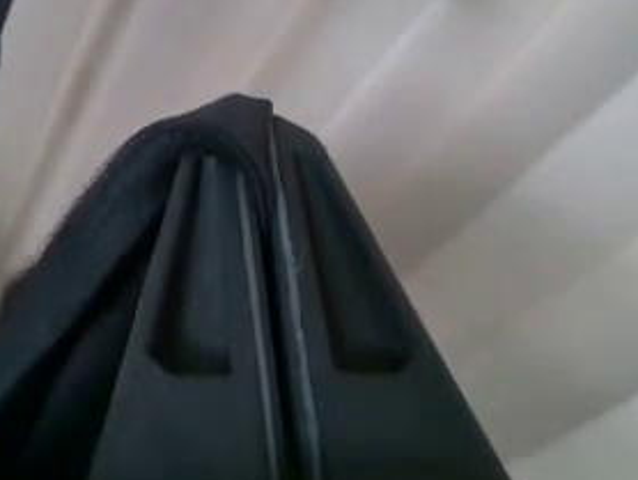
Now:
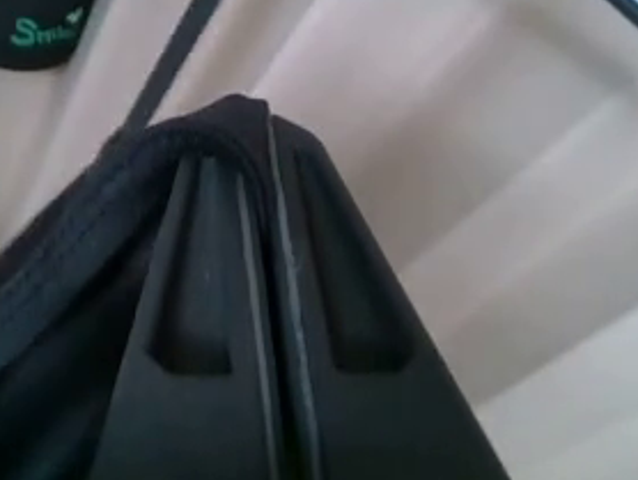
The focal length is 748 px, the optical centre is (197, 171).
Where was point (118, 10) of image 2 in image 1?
out of view
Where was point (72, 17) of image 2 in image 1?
out of view
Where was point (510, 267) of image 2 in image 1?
[373, 182]
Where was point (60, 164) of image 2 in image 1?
out of view
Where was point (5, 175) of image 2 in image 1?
out of view
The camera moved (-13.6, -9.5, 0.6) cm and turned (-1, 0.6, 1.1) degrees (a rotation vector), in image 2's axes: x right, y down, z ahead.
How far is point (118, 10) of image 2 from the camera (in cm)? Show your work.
Same point in image 1: out of view, so can't triangulate
Depth by eye ≈ 86.7 cm
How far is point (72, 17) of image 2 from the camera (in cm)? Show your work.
Same point in image 1: out of view, so can't triangulate
Depth by eye ≈ 91.3 cm
